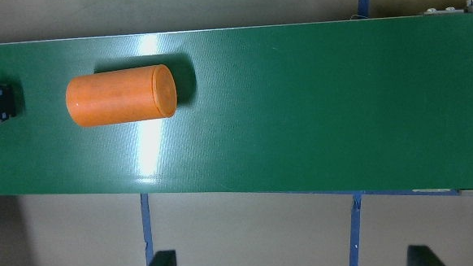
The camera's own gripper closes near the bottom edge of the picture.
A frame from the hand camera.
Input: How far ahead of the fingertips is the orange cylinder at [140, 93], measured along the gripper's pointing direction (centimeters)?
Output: about 15.5cm
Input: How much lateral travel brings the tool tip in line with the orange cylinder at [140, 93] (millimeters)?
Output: 112mm left
